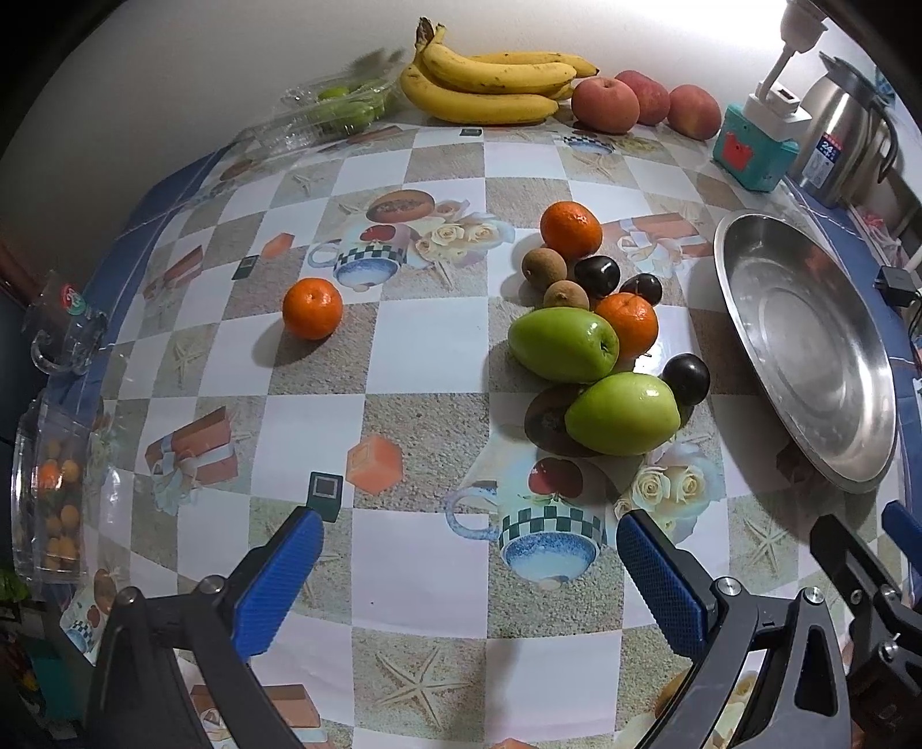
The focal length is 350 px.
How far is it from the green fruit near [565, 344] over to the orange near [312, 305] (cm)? 13.6
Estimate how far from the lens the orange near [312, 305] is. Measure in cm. 17.9
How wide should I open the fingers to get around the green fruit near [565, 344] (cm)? 3.5
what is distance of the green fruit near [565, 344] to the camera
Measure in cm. 15.2
